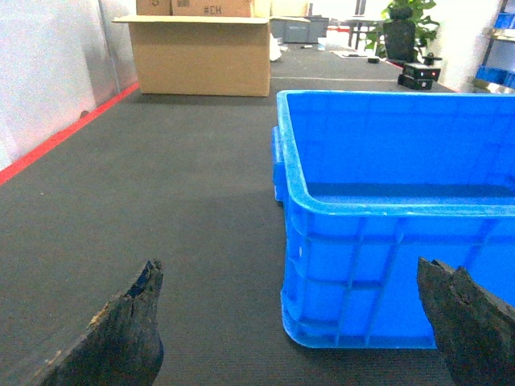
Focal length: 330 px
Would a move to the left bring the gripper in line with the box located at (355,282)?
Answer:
No
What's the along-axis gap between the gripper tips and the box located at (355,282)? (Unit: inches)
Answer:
4.8
